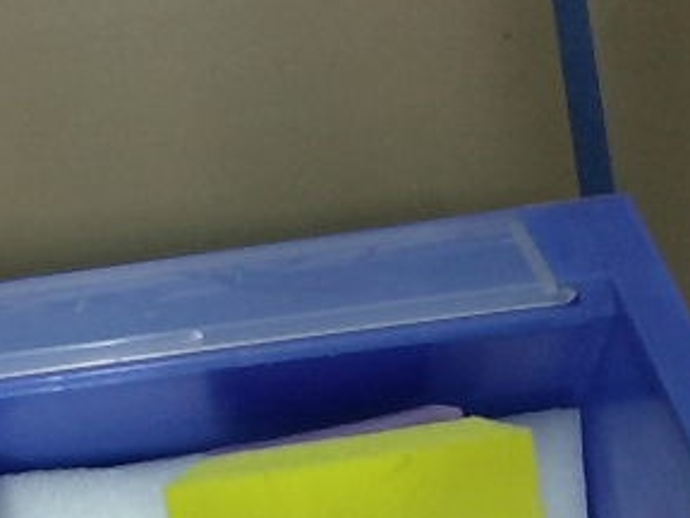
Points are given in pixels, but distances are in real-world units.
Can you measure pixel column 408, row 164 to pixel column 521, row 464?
~152 millimeters
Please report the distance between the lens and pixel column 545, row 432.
~285 millimeters
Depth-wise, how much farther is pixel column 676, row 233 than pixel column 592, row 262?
~67 millimeters
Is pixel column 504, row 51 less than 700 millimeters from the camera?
Yep
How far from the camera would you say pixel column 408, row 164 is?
~330 millimeters
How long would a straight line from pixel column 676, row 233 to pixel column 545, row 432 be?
~80 millimeters
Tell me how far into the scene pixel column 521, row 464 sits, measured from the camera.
~193 millimeters
